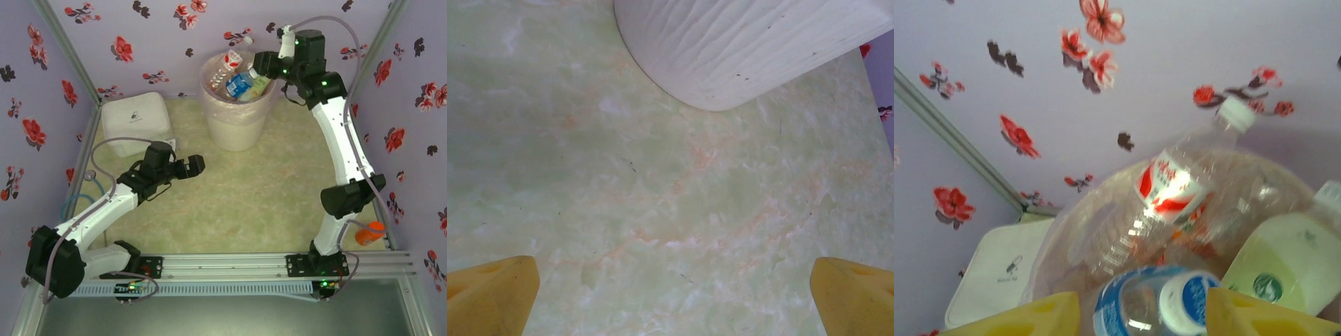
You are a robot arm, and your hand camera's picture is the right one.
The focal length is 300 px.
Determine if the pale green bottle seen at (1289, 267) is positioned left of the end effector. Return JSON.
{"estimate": false}
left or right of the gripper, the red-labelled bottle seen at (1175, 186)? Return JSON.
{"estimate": "right"}
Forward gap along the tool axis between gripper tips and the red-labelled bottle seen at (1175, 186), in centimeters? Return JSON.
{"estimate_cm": 17}
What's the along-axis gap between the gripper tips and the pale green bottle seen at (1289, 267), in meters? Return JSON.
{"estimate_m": 0.08}
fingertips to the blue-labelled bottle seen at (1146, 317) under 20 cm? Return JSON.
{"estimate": true}
